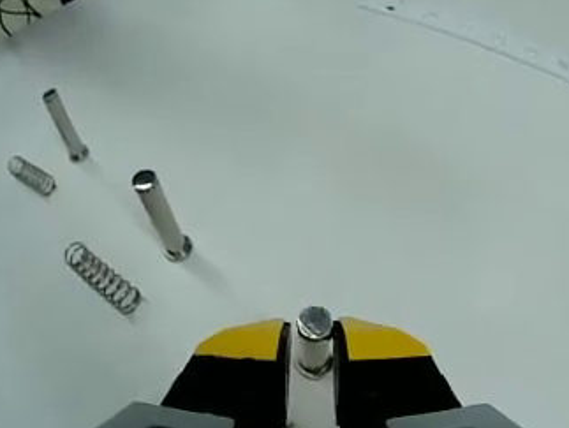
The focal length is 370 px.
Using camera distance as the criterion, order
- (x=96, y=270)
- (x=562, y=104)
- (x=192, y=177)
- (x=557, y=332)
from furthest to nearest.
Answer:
1. (x=562, y=104)
2. (x=192, y=177)
3. (x=96, y=270)
4. (x=557, y=332)

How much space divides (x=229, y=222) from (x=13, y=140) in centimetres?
23.5

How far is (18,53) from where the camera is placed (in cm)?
39.1

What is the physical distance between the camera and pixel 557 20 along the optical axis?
38.9 cm

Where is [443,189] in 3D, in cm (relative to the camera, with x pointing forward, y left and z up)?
(21.5, -9.7, 1.3)

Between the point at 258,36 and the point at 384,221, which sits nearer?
the point at 384,221

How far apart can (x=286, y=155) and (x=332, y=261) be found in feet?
0.27

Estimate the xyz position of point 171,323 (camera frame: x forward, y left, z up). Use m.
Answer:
(0.173, 0.055, -0.055)

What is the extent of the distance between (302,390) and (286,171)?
13.1 cm

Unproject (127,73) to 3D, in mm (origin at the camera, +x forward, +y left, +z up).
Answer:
(322, 154, 132)

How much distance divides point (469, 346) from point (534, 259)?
6.9cm

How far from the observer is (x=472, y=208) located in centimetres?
20.4

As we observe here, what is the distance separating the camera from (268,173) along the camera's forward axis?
231 millimetres

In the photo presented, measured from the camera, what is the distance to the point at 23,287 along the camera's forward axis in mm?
183

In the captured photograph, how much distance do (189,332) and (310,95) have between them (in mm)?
196

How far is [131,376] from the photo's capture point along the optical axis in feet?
0.51

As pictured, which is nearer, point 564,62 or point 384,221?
point 384,221

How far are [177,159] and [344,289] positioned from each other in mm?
140

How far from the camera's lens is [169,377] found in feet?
0.51

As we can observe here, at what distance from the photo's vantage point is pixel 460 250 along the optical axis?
188 mm

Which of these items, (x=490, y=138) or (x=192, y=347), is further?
(x=490, y=138)

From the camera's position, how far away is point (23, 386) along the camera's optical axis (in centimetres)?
14.7

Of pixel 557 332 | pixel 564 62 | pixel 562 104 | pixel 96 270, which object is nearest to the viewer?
pixel 557 332
